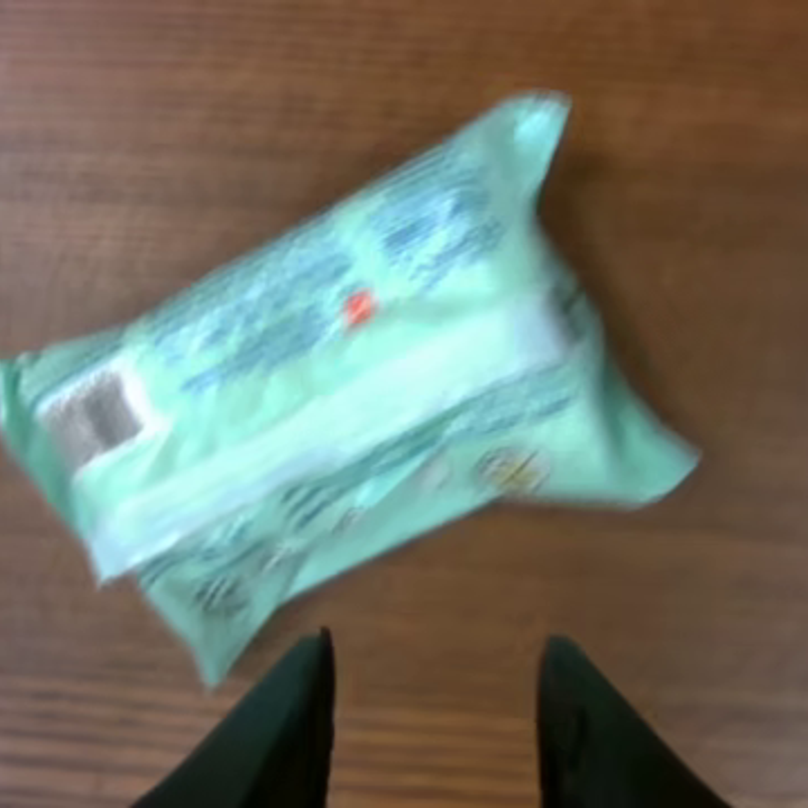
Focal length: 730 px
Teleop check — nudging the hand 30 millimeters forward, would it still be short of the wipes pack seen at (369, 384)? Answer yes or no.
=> Yes
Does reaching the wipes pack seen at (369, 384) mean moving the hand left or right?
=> Left
